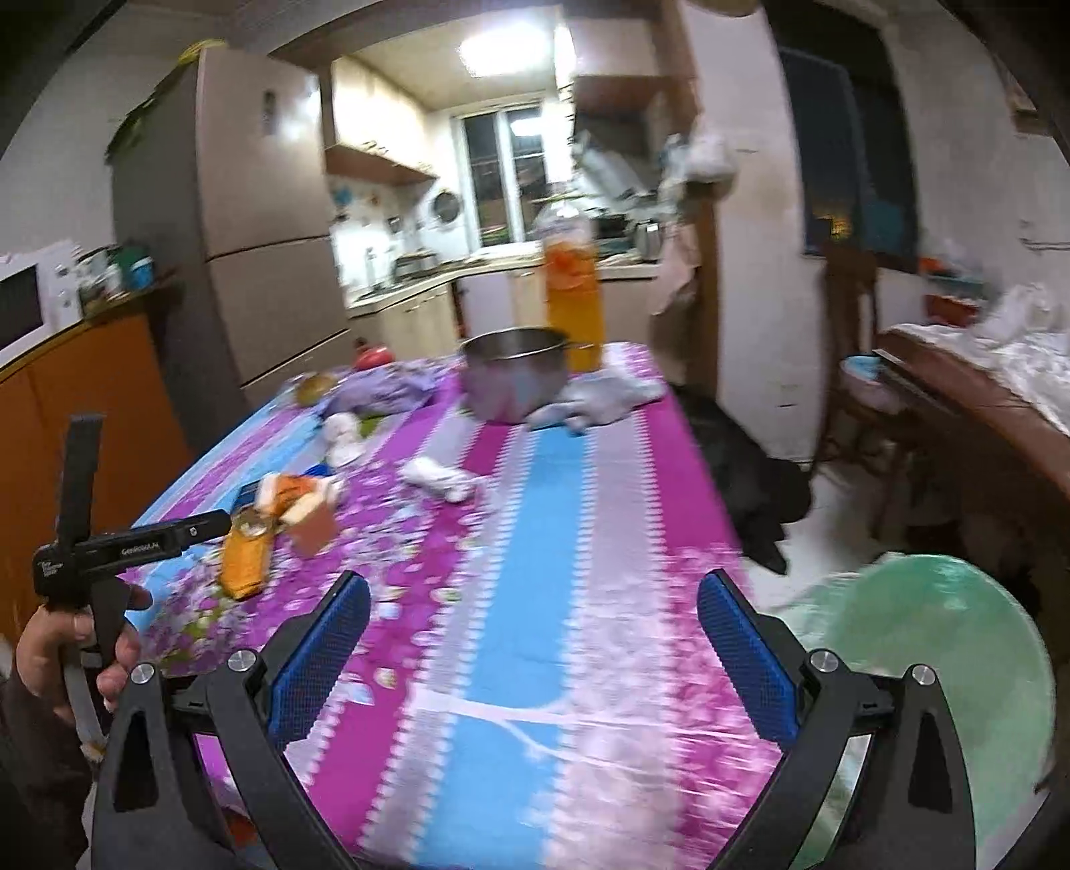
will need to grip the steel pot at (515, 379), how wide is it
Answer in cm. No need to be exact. ~13cm
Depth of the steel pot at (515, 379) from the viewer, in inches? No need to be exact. ~18in
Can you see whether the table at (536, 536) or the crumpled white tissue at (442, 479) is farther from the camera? the crumpled white tissue
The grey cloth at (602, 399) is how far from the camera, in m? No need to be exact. ~0.45m
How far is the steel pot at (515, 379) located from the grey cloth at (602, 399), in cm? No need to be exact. ~10cm
